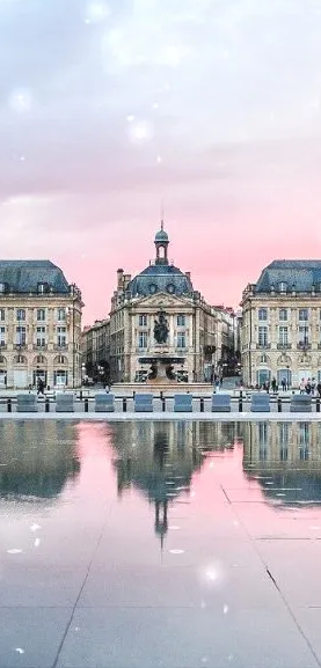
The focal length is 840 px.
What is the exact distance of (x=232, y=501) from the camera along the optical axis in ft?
43.5

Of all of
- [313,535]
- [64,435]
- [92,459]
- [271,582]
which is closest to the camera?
[271,582]

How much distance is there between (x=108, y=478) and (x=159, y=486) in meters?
1.45

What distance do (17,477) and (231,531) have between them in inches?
249

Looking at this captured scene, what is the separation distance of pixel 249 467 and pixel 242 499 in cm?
451

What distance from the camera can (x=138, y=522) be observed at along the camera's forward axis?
11422 millimetres

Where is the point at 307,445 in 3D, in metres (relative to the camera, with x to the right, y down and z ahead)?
(4.01, 3.04, 22.76)

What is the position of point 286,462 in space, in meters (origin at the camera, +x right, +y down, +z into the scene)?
(2.85, 2.91, 18.83)

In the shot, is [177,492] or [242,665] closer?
[242,665]

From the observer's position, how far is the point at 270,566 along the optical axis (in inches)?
355

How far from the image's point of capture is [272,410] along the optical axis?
136 feet

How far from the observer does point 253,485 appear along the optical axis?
49.8 feet

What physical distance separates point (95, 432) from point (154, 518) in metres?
16.1

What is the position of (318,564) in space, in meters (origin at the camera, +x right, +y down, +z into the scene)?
(1.73, 2.54, 9.13)

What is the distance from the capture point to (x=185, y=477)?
16320 millimetres

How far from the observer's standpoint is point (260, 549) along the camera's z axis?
9868mm

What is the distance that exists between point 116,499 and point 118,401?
39749 mm

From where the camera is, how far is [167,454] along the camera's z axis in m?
20.6

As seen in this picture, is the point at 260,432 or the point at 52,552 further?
the point at 260,432

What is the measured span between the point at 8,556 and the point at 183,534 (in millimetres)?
2339

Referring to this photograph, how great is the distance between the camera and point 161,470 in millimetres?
17333

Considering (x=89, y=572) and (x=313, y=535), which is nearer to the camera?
(x=89, y=572)

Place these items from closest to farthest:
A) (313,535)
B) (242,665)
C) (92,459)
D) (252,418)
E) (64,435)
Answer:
(242,665), (313,535), (92,459), (64,435), (252,418)
